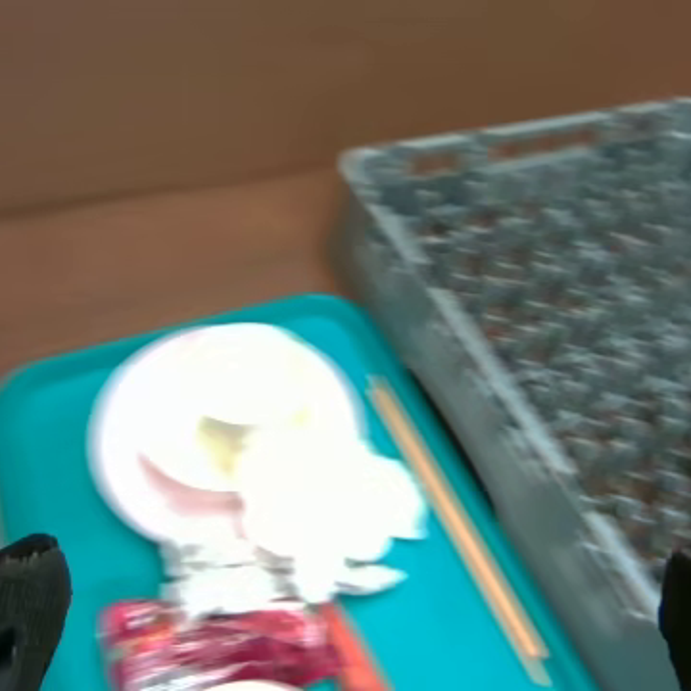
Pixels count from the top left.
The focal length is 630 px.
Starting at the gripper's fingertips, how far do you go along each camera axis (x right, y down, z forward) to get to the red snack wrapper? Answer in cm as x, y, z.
(-5.4, 13.6, 26.0)
